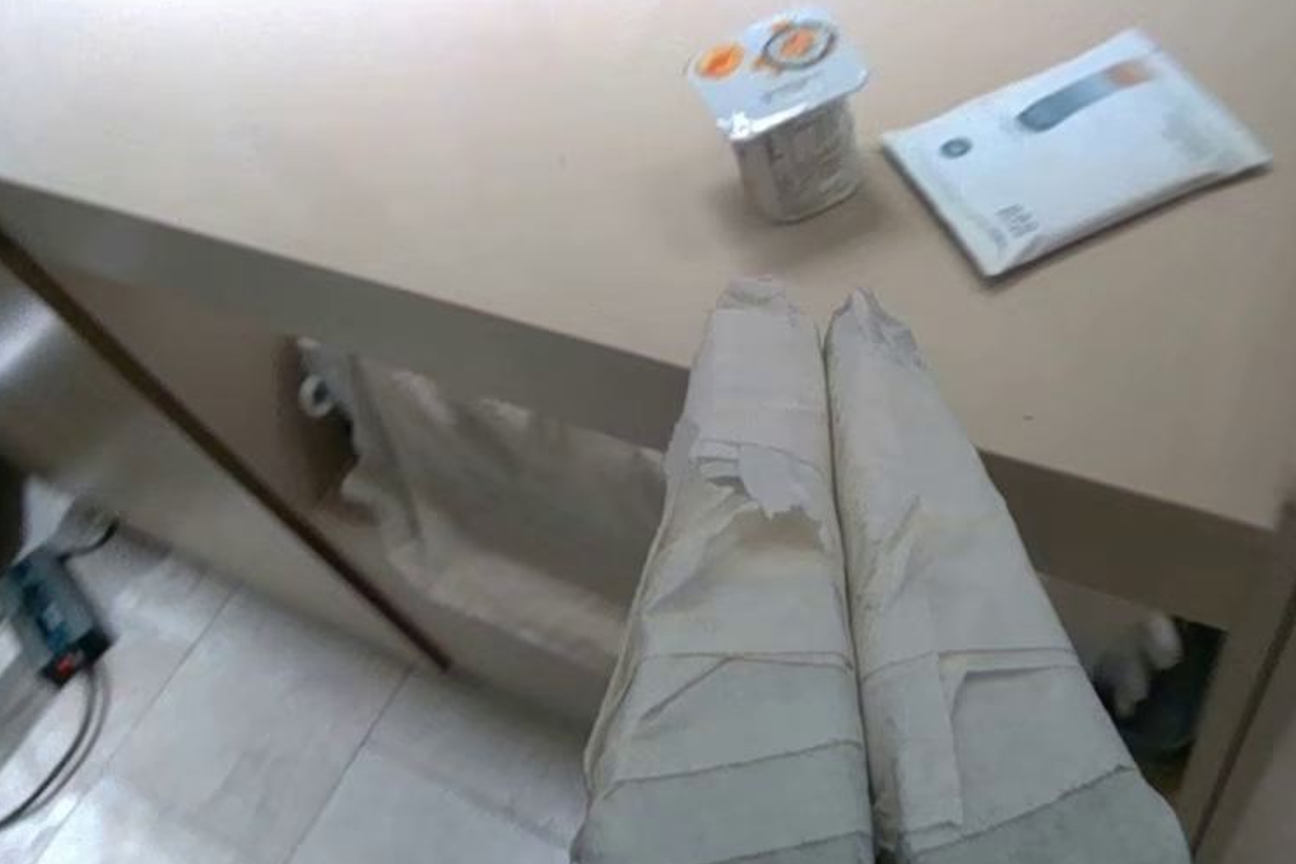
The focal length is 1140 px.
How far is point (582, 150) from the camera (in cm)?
54.1
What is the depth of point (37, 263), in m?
0.803
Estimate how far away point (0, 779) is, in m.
1.496
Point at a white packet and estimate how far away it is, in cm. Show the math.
Location: (1084, 145)
Edges: (934, 210), (1208, 93)
Span in the image = √((1208 - 934)² + (210 - 93)²) = 298 px
Actual span ≈ 12.3 cm
Distance from the camera = focal length · actual span / span in the image = 1140 · 12.3 / 298 = 47.1 cm
